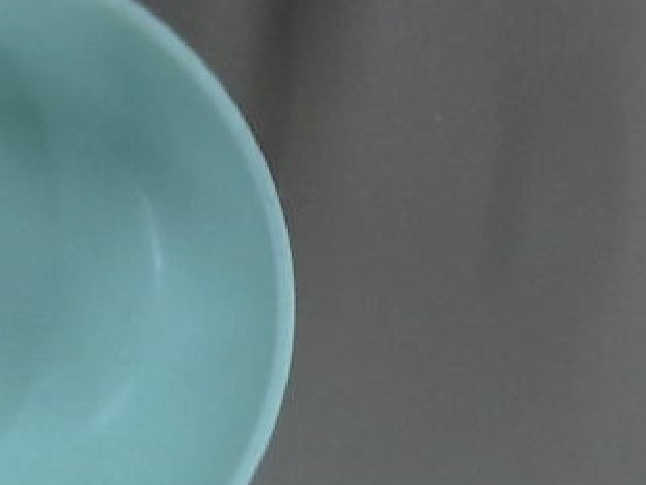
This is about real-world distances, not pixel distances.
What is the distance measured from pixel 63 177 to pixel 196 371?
0.058m

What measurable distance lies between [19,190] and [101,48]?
0.157ft

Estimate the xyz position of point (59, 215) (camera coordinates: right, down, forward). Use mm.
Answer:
(-64, -6, 228)

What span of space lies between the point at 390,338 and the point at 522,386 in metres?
0.035

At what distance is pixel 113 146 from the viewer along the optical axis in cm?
22.3

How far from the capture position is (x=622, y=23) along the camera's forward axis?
0.242 m

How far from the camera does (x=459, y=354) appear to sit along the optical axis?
0.244 m

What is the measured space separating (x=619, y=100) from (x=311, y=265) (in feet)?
0.283

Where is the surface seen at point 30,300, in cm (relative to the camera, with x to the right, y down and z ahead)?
(-7.1, 1.4, 23.0)

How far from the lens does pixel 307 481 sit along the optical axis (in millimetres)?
242

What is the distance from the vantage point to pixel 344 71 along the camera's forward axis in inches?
9.25

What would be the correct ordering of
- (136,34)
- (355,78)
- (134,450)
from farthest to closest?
(355,78) → (134,450) → (136,34)

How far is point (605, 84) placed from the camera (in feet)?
0.797

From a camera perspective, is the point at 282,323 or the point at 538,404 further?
the point at 538,404

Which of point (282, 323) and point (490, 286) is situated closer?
point (282, 323)

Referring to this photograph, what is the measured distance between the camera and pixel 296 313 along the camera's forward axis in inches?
9.40

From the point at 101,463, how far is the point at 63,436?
16mm

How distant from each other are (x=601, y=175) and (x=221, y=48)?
0.099m

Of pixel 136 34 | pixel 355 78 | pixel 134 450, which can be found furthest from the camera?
pixel 355 78

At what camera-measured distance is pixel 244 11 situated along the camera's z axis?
0.231 meters

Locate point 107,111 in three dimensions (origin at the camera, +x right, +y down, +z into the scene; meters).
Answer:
(-0.049, -0.030, 0.215)

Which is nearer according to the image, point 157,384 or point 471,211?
point 157,384

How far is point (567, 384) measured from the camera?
248 millimetres
